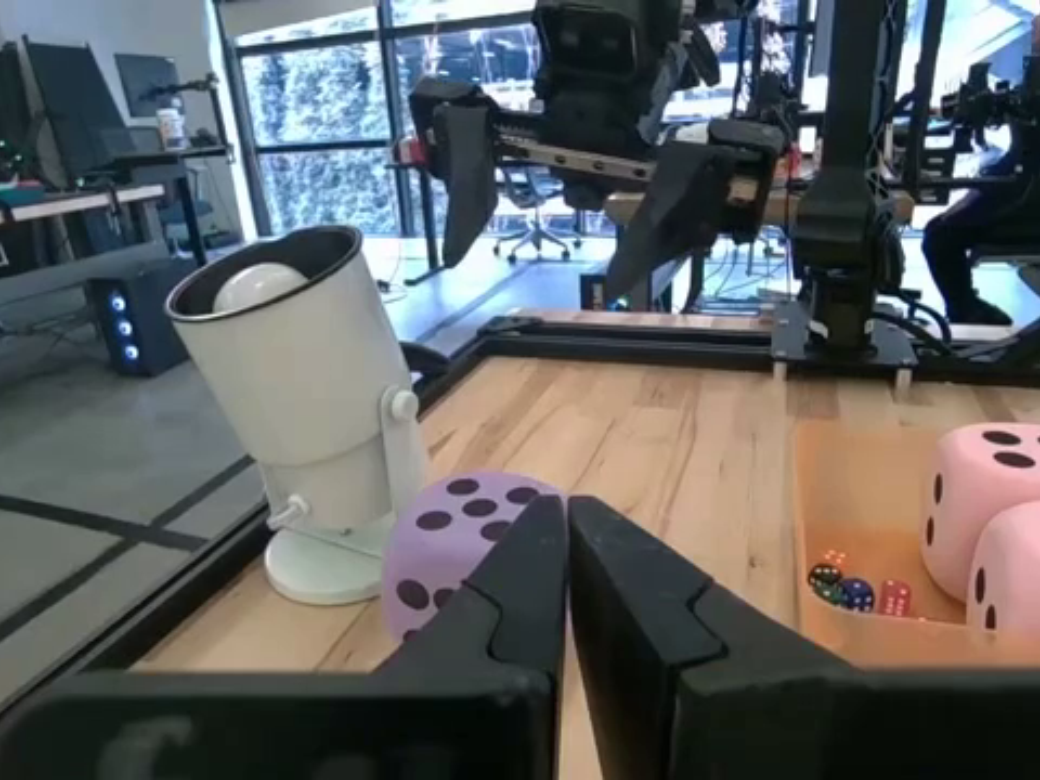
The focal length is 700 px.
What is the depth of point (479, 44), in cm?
459.6
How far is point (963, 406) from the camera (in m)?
0.593
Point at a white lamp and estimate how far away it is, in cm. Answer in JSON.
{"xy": [278, 315], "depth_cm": 32.9}
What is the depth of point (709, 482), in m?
0.507
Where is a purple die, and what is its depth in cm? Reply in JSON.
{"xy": [451, 527], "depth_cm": 32.6}
